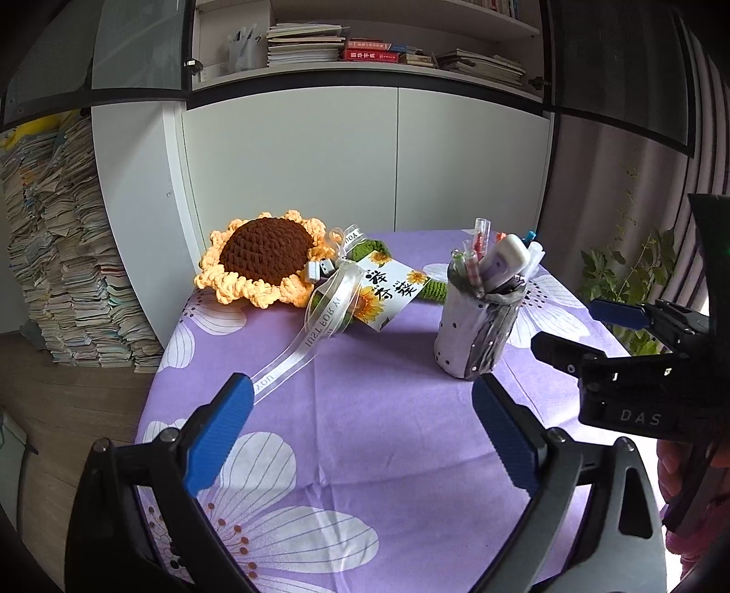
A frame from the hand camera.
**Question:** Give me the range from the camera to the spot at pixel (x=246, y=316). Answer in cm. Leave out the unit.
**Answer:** 32.5

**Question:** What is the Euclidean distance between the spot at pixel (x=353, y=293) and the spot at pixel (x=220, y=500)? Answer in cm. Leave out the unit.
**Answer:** 23.2

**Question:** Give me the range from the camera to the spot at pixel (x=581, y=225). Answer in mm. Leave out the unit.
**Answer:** 682

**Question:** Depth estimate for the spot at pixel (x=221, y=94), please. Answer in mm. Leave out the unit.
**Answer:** 457

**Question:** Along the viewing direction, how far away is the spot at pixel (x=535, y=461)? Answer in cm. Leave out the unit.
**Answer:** 5.9

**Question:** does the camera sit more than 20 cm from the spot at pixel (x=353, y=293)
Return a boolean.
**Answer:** True

